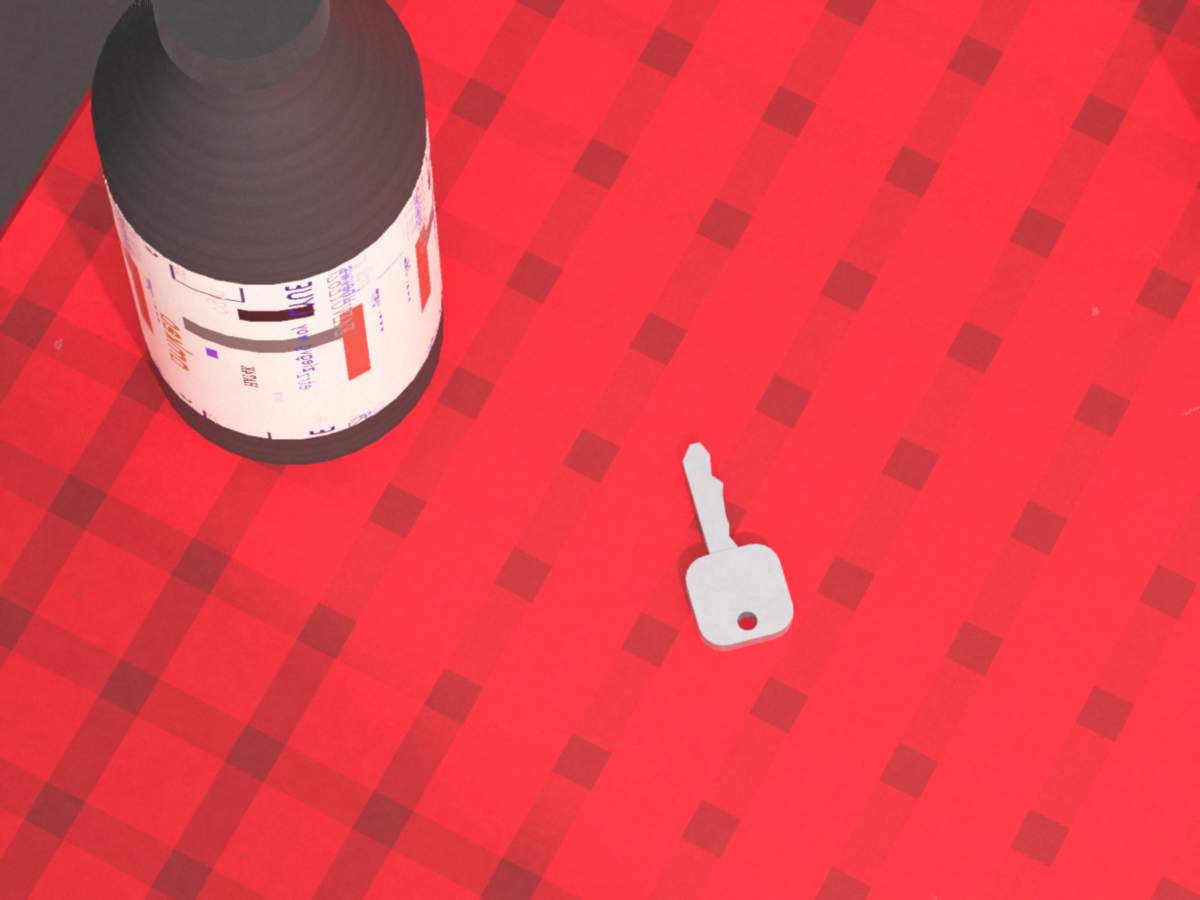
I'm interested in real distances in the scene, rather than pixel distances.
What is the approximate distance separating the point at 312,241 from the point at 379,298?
4.3cm

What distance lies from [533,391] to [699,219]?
0.050 meters

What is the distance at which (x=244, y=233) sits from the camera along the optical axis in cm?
82.5

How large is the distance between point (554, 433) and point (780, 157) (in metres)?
0.076

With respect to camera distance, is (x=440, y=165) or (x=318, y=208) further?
(x=440, y=165)

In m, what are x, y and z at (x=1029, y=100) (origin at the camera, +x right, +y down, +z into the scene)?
(0.088, -0.072, 0.958)

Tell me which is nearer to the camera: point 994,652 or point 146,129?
point 146,129

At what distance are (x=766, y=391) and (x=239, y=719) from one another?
0.125 meters

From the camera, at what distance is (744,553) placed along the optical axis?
0.919 meters

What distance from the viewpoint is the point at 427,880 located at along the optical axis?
90.0 centimetres

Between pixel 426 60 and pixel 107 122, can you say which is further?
pixel 426 60

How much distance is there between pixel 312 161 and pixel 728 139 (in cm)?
15.8

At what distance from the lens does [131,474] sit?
0.929 m

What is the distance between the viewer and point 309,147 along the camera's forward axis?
0.816 meters

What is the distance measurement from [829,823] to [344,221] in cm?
16.3

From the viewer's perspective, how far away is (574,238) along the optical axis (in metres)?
0.947

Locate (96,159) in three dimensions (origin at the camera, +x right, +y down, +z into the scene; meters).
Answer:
(-0.103, -0.059, 0.953)

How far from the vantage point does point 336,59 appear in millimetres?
813

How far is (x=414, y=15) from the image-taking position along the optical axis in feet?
3.165

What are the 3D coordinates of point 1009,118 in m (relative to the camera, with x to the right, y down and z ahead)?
(0.084, -0.068, 0.956)

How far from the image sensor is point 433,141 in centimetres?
95.5
